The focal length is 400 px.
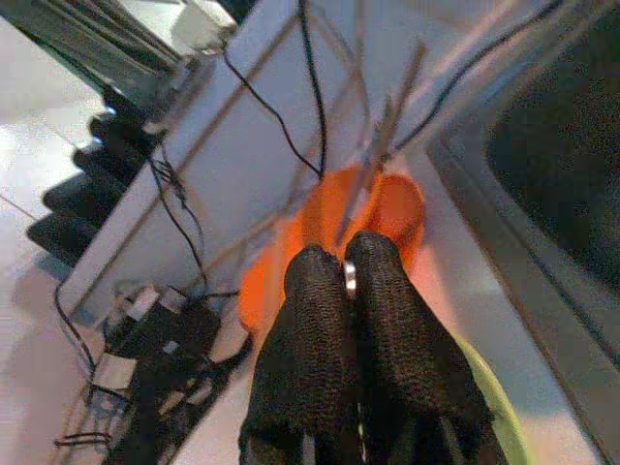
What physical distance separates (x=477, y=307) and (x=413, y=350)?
17.1 centimetres

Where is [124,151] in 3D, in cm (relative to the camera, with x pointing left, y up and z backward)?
(27.9, 12.2, -56.3)

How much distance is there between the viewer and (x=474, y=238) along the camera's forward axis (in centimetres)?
25.5

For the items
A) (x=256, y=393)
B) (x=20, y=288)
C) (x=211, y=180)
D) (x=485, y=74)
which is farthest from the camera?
(x=20, y=288)

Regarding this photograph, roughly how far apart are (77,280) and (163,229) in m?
0.194

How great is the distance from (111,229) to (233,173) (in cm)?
21.5

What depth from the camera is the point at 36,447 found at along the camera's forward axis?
20.90 inches

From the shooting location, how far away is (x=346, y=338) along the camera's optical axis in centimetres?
6.5

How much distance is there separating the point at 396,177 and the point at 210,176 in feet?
0.835

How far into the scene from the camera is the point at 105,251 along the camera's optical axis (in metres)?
0.589

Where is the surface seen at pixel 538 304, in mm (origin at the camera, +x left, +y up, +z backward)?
(-105, -33, -182)

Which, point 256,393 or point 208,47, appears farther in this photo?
point 208,47

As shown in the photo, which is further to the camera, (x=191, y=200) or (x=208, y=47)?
(x=191, y=200)

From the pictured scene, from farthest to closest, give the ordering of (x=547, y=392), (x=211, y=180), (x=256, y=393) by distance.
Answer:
(x=211, y=180) → (x=547, y=392) → (x=256, y=393)

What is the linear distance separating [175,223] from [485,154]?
412 mm

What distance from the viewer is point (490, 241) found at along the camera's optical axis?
0.240 m

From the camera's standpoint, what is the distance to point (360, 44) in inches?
16.47

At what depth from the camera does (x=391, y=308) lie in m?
0.067

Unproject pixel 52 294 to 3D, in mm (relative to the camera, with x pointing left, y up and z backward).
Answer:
(453, -104, -662)

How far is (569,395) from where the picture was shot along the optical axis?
14.5cm

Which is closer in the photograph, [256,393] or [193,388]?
[256,393]

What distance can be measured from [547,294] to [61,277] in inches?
29.96

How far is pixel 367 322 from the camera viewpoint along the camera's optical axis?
6.9 cm
